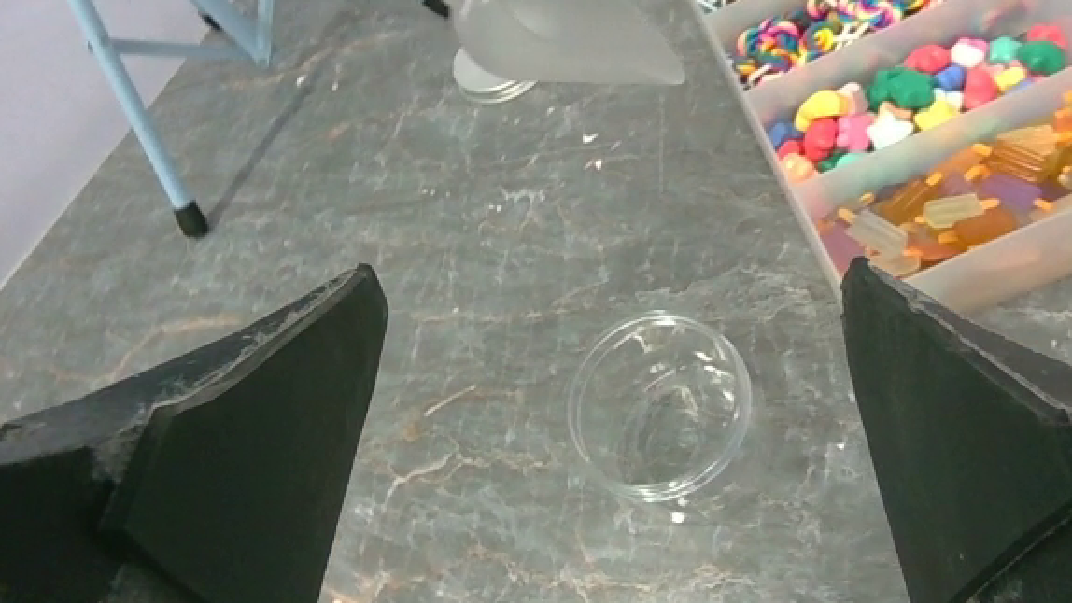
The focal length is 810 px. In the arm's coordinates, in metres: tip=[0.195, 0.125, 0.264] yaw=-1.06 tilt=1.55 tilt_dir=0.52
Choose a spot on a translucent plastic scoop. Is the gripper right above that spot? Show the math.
Translucent plastic scoop: pixel (550, 30)
Going straight down, the gripper lands at: (830, 580)
Error right in the image: about -0.058 m
Error up in the image: about 0.176 m
Image right, in the arm's axes = (cos(yaw), sin(yaw)) = (cos(-1.06), sin(-1.06)) = (0.489, -0.872)
Image up, in the arm's axes = (-sin(yaw), cos(yaw)) = (0.872, 0.489)
Move = error right * image right + error up * image up = -0.058 * (0.489, -0.872) + 0.176 * (0.872, 0.489) = (0.125, 0.137) m
Target = tip + move = (0.195, 0.125) + (0.125, 0.137) = (0.320, 0.262) m
Length of the move = sqrt(0.125^2 + 0.137^2) = 0.185 m
Lined up (within 0.02 m)? 0.185 >= 0.02, so no
